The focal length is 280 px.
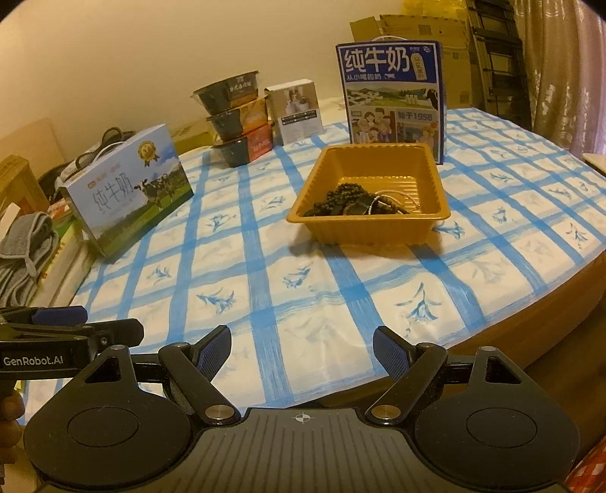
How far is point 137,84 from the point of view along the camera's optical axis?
3.213ft

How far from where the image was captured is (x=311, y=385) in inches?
9.93

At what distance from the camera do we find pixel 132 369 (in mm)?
68

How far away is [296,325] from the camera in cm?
30.7

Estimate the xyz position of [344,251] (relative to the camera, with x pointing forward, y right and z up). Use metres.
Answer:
(0.384, 0.057, 0.014)

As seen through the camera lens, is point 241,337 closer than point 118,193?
Yes

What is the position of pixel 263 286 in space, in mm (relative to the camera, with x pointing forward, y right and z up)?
(366, -52, -31)

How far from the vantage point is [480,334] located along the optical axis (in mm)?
254

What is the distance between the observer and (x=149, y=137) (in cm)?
50.9

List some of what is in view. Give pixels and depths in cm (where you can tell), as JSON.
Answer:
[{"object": "blue-checked tablecloth", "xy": [265, 273], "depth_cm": 38.3}, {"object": "orange plastic tray", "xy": [432, 178], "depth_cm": 37.3}, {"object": "dark-blue milk box", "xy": [394, 95], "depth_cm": 49.4}, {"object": "thin silvery chain", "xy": [394, 195]}, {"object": "light-blue milk carton box", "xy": [129, 193], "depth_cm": 50.6}]

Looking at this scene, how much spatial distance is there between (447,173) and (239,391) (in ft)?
1.75

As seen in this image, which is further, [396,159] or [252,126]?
[252,126]

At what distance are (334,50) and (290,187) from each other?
41.82 inches

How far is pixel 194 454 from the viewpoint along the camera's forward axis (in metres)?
0.04

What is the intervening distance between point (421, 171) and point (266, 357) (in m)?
0.41

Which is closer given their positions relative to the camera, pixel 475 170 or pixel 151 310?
pixel 151 310

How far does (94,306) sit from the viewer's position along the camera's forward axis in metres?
0.41

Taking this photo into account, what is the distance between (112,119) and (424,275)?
1486 mm
